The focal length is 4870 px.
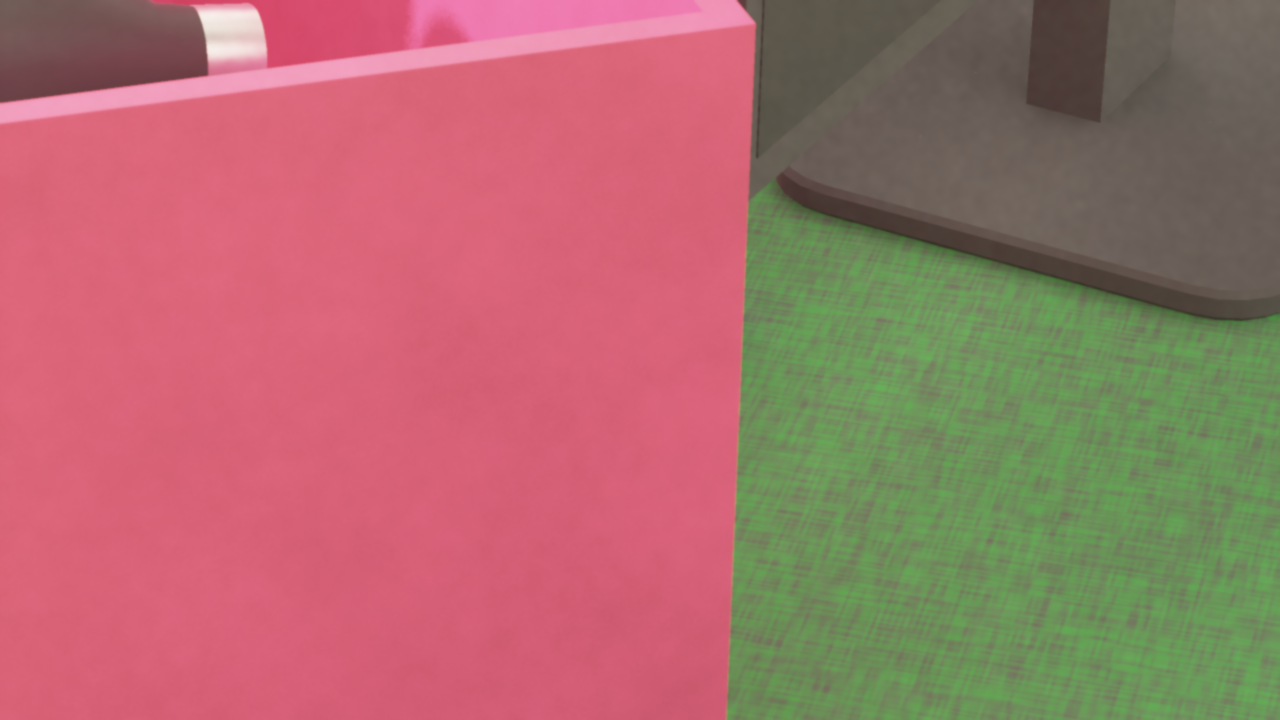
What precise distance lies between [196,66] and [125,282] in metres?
0.221

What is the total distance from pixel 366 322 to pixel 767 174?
0.672 ft

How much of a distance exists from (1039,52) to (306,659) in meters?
0.462

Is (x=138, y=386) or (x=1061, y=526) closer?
(x=138, y=386)

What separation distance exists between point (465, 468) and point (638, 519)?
47 millimetres

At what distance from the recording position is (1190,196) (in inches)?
57.19

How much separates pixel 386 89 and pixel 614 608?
0.502ft

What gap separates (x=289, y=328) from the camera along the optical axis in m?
1.064

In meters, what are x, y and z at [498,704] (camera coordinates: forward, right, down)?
(1.133, -0.033, 0.080)

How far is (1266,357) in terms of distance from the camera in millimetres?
1390

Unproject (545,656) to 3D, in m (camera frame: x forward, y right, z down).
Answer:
(1.131, -0.022, 0.069)

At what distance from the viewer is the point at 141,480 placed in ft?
3.510

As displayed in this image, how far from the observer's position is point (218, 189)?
40.98 inches

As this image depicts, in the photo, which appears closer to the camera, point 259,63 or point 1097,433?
point 259,63

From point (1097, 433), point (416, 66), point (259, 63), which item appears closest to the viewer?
point (416, 66)

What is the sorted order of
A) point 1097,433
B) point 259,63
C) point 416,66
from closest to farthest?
point 416,66
point 259,63
point 1097,433

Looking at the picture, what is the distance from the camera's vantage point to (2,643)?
1078 millimetres

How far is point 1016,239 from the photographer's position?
1.427 m

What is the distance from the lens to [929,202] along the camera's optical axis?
56.88 inches

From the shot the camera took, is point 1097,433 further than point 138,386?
Yes

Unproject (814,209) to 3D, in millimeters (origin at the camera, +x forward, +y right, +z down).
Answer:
(1457, 52, -45)

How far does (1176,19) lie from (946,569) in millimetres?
330

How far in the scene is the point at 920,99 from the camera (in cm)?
150.4
